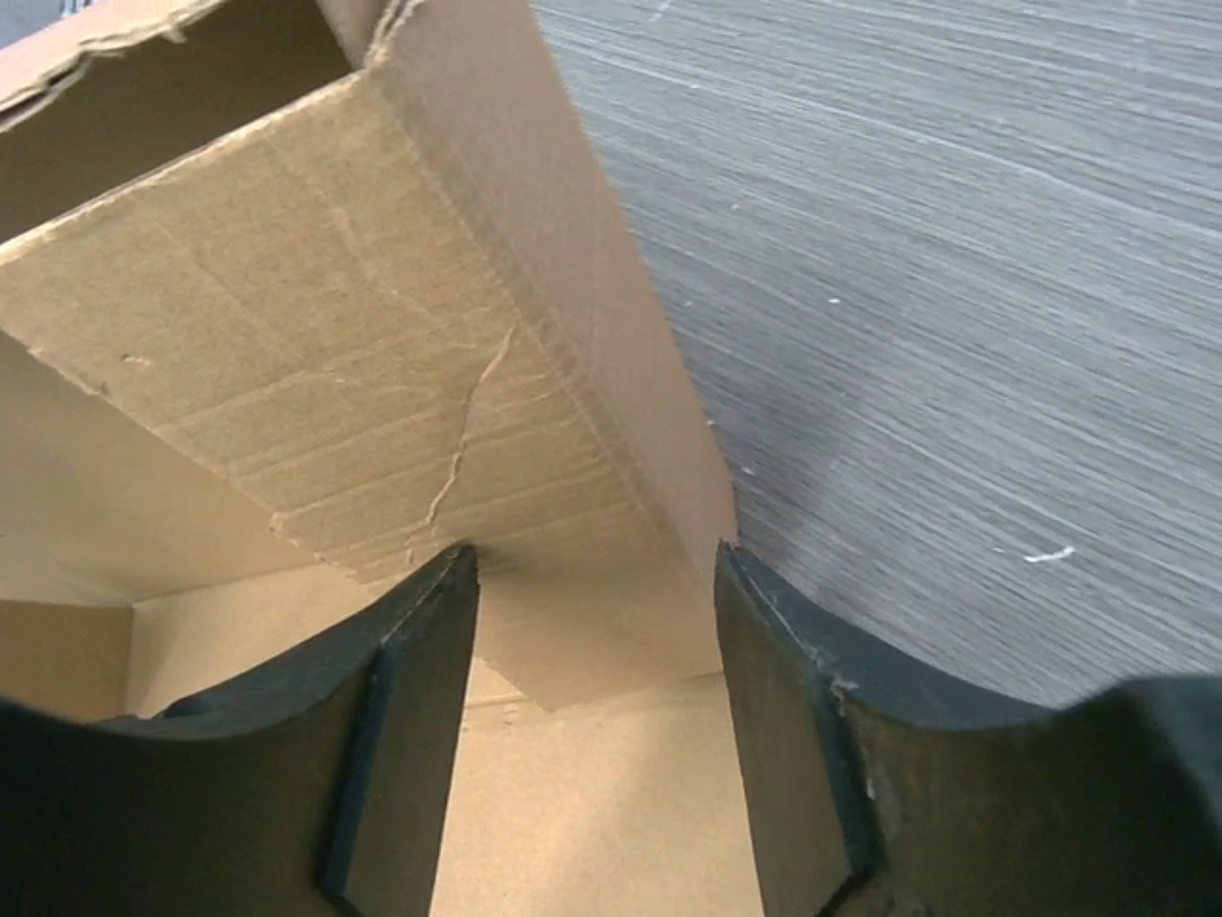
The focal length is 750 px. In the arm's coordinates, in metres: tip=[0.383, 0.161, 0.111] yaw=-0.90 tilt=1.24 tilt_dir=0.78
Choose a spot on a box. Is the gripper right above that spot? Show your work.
Box: pixel (333, 323)
Where the gripper would land: (589, 557)
Gap right in the picture ~ -0.016 m
Gap up in the picture ~ 0.019 m
Picture right, in the arm's axes = (cos(yaw), sin(yaw)) = (cos(-0.90), sin(-0.90)) = (0.622, -0.783)
Picture up, in the arm's axes = (-sin(yaw), cos(yaw)) = (0.783, 0.622)
Move = gap right * picture right + gap up * picture up = -0.016 * (0.622, -0.783) + 0.019 * (0.783, 0.622) = (0.005, 0.024) m
Goal = tip + move = (0.383, 0.161) + (0.005, 0.024) = (0.388, 0.185) m
Length of the move = sqrt(0.005**2 + 0.024**2) = 0.025 m
Lined up (within 0.02 m)? 0.025 >= 0.02, so no
